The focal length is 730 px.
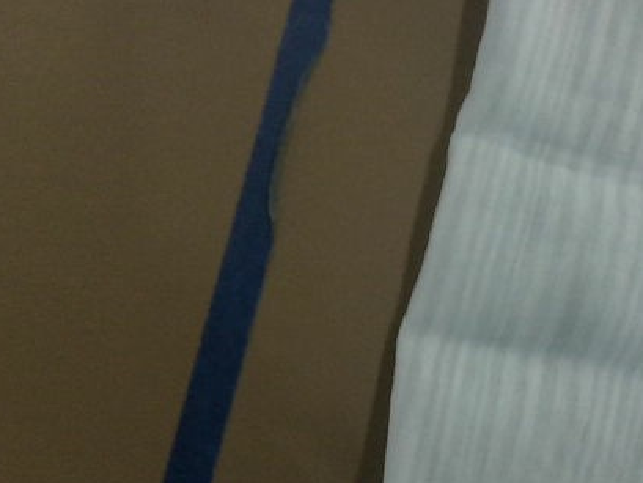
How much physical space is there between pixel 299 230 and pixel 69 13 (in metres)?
0.070

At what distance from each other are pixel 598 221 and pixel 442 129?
39 mm

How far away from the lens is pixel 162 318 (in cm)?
15.9

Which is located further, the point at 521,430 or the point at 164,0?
the point at 164,0

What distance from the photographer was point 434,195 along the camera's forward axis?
0.158 metres

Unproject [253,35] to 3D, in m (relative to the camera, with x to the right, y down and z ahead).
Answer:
(-0.015, -0.045, 0.164)

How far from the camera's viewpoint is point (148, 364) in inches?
6.22

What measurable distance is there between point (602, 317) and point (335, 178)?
0.064 m

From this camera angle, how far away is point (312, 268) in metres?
0.158

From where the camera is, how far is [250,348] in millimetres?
157

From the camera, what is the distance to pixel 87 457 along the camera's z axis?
0.514ft

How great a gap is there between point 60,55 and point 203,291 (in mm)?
61

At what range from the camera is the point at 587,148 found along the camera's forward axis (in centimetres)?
15.4

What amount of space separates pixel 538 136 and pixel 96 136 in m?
0.096

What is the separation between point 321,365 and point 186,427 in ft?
0.102

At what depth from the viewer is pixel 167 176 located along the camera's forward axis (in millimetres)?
162

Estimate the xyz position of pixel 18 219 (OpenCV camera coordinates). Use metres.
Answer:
(-0.065, -0.005, 0.163)

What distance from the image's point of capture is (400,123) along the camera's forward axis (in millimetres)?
160

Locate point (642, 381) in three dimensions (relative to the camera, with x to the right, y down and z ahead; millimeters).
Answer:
(67, 29, 148)
